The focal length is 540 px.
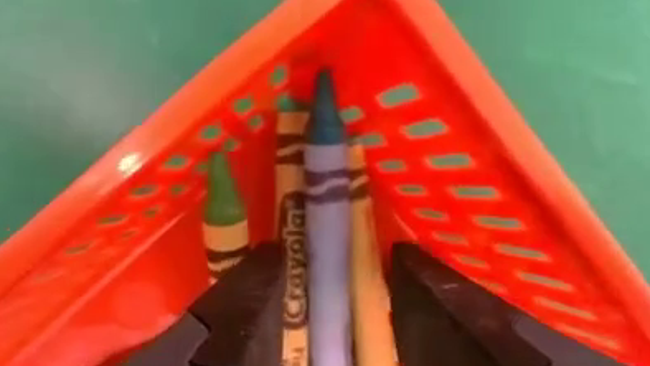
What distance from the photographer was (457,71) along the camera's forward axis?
73 millimetres

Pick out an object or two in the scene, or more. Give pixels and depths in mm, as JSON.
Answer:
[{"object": "orange basket", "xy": [466, 201], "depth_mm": 99}, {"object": "green crayon", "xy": [221, 218], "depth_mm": 101}]

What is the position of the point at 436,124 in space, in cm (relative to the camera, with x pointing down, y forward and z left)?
(-0.9, 8.6, -1.7)

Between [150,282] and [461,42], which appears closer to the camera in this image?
[461,42]

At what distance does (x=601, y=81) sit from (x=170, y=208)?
0.109 metres

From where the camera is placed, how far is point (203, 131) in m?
0.078

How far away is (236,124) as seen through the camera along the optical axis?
0.094 m

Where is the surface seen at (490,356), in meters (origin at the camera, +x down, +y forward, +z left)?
(0.021, 0.066, -0.020)

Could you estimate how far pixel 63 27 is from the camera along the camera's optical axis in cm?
11.9

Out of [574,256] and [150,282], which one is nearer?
[574,256]

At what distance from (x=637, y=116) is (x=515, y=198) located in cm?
7.6

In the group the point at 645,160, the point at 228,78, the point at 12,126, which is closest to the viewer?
the point at 228,78

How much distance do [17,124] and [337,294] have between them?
8.2 centimetres

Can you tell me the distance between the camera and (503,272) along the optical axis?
109mm

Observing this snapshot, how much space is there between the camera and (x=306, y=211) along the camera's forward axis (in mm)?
106

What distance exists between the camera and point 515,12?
0.132m

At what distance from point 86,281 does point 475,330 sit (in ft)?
0.280

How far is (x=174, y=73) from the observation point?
123 mm
